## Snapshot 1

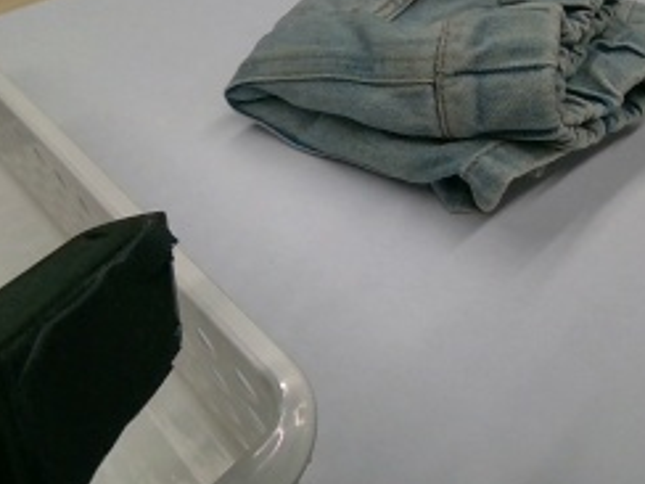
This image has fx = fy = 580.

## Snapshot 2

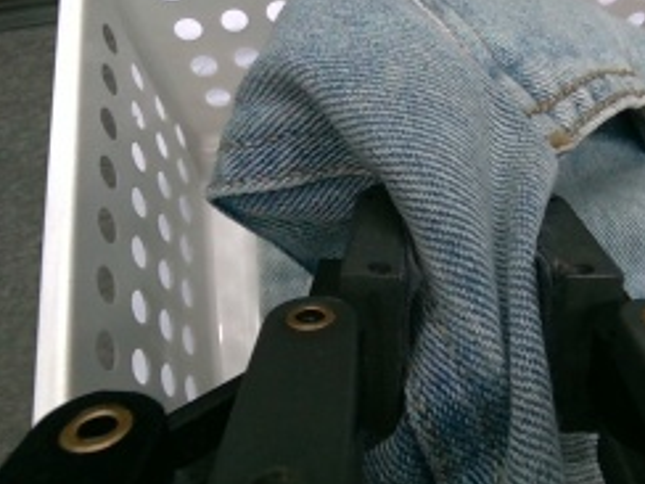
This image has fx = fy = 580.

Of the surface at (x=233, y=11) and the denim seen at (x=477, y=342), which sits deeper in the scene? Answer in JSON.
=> {"result": "surface at (x=233, y=11)"}
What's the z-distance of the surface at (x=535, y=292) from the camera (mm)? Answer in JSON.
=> {"result_mm": 82}
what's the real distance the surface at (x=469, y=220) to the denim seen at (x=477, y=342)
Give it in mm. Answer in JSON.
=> {"result_mm": 18}
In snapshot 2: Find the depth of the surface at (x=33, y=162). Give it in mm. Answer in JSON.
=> {"result_mm": 1145}
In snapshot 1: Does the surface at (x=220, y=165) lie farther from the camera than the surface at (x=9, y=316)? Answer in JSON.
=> {"result": true}
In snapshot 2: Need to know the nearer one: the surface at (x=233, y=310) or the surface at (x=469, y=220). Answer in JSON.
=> {"result": "surface at (x=469, y=220)"}
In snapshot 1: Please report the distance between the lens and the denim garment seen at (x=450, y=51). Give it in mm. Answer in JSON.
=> {"result_mm": 212}
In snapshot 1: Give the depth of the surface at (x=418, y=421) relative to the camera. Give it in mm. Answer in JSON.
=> {"result_mm": 186}
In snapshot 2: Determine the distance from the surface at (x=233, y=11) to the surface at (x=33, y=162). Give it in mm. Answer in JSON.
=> {"result_mm": 1078}
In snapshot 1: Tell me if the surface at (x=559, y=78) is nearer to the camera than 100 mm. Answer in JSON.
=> {"result": false}
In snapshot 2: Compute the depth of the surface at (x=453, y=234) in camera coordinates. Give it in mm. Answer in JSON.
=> {"result_mm": 83}
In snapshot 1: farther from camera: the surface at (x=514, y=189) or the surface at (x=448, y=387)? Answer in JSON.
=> {"result": "surface at (x=514, y=189)"}
